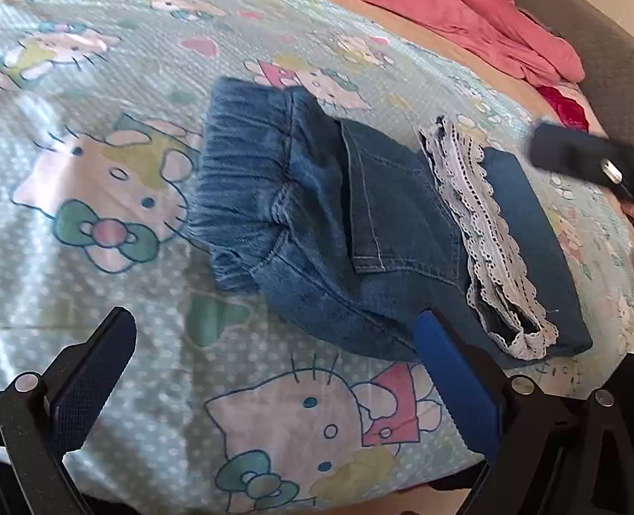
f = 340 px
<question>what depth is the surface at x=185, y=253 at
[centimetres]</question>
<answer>15.2</answer>
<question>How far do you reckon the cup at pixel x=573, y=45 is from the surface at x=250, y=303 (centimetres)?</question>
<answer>no cup visible</answer>
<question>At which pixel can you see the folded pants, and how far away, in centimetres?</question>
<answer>x=328, y=220, 13.7 centimeters</answer>
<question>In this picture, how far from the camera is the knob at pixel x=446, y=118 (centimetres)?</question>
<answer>no knob visible</answer>
